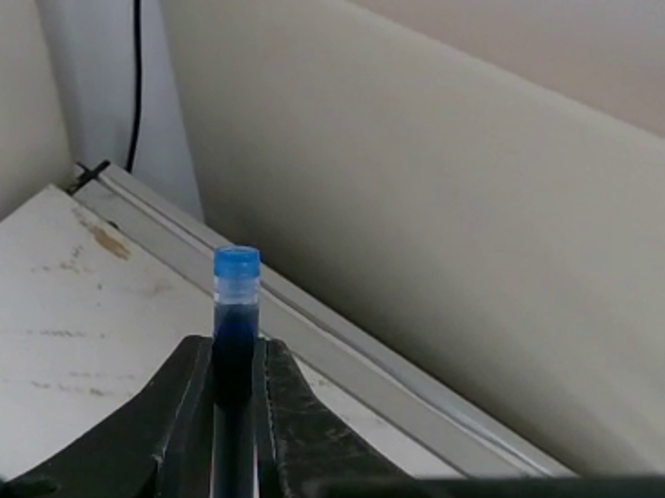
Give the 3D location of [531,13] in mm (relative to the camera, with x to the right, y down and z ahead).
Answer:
(77, -92, 288)

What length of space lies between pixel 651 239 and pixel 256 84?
228 millimetres

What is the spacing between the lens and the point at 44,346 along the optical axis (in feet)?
1.20

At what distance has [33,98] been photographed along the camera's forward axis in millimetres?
408

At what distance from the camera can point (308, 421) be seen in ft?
0.31

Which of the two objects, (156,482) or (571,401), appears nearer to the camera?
(156,482)

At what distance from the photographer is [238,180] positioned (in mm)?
497

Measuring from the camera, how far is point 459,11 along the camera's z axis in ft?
1.01

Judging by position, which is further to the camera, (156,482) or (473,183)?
(473,183)

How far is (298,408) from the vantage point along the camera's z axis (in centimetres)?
10.0

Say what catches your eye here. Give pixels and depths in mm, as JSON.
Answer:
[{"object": "blue pen", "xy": [238, 292], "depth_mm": 144}]

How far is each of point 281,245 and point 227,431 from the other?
37.7cm

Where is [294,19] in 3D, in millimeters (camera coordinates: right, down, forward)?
(-20, -115, 358)

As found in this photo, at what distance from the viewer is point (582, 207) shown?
0.31m

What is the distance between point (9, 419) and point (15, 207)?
0.15 meters

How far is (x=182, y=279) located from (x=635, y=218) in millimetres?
239

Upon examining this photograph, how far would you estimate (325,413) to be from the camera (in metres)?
0.10
